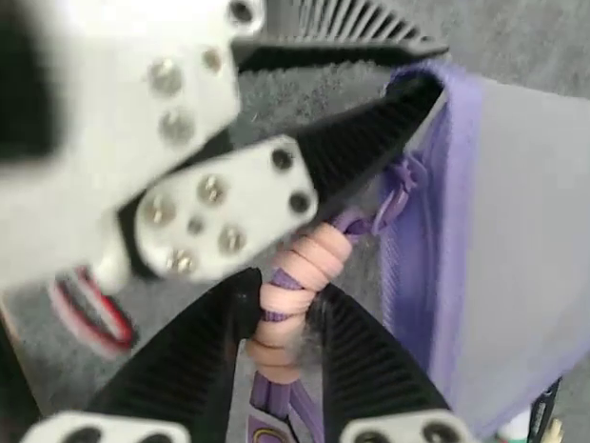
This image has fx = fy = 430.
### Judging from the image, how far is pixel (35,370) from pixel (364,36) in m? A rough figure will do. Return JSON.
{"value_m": 0.26}

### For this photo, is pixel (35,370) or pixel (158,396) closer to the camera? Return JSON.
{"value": "pixel (158,396)"}

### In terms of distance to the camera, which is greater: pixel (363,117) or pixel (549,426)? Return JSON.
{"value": "pixel (549,426)"}

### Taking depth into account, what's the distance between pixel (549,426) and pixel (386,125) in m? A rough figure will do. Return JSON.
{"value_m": 0.28}

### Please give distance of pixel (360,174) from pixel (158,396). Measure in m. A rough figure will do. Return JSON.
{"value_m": 0.07}

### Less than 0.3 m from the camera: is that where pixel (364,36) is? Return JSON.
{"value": true}

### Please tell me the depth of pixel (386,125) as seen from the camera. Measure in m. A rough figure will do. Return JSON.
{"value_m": 0.12}

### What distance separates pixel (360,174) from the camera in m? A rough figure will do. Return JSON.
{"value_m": 0.11}

